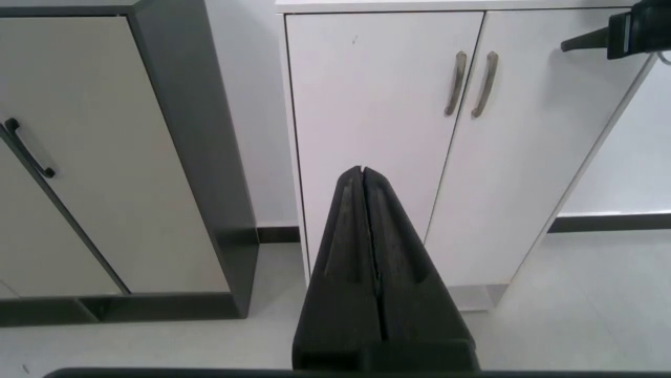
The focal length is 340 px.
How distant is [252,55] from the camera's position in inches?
27.71

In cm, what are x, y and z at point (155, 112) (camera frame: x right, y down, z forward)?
(-25.4, -11.5, 48.5)

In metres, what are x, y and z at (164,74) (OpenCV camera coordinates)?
(-0.238, -0.167, 0.475)

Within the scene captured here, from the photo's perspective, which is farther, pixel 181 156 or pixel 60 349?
pixel 60 349

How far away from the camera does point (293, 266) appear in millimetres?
1006

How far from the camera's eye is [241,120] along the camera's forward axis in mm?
803

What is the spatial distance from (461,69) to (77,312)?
1.013 meters

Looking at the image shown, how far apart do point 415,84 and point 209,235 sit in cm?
46.9

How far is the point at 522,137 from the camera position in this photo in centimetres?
53.7

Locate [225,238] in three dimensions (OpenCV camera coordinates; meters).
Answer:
(-0.237, 0.098, 0.748)

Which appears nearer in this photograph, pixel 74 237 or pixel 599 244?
pixel 74 237

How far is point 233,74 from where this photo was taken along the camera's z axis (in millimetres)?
727

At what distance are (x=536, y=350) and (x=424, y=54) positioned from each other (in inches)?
31.28

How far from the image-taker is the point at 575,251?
3.366ft

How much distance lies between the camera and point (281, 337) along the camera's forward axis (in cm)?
85.8

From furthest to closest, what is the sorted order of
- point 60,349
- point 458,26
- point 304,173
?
point 60,349
point 304,173
point 458,26

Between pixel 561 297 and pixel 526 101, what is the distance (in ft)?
2.285

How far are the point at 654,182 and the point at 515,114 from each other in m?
0.826

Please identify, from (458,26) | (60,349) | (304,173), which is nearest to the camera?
(458,26)

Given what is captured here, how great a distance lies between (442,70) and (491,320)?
0.709 m

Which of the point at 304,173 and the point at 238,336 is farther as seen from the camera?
the point at 238,336

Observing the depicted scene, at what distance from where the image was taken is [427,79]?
467 mm

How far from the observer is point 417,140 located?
53.2 centimetres
